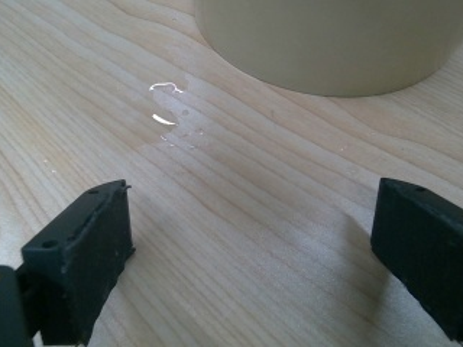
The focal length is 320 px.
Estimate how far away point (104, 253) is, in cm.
7.1
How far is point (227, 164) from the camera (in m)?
0.117
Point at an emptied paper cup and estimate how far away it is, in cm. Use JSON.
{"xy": [324, 46], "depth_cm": 11.2}
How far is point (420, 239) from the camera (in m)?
0.071
